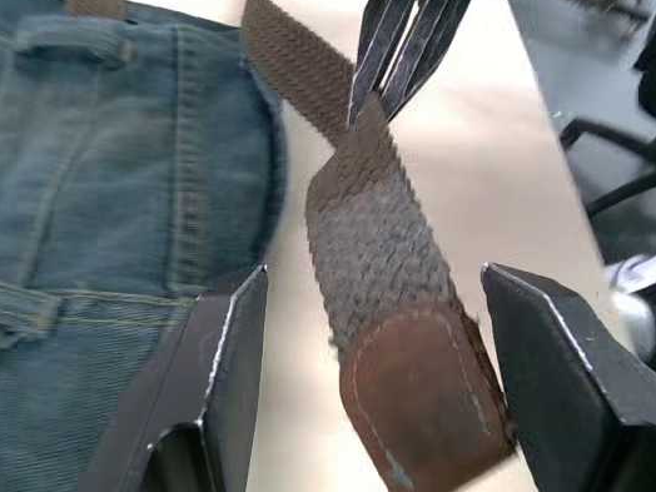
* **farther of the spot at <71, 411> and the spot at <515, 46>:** the spot at <515, 46>
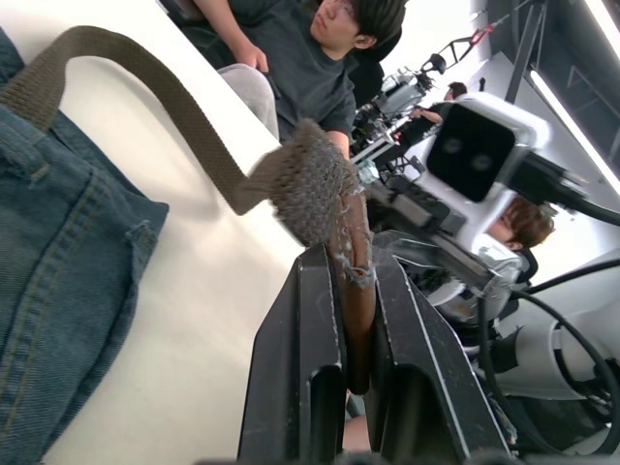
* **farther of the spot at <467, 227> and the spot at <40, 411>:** the spot at <467, 227>
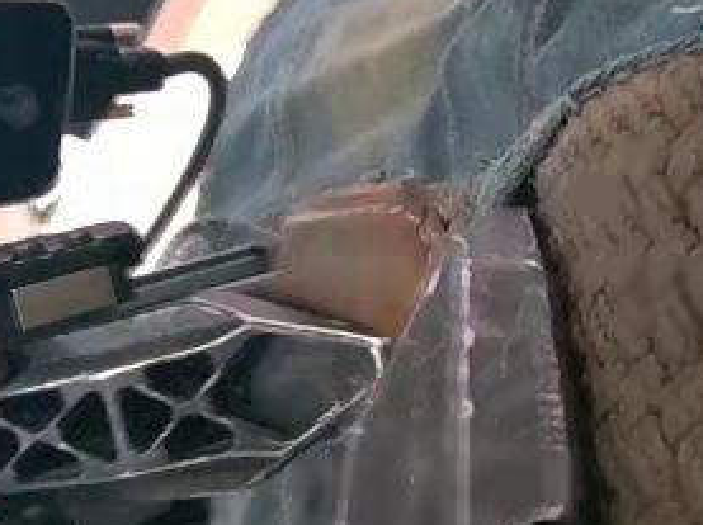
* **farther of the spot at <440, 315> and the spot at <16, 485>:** the spot at <16, 485>
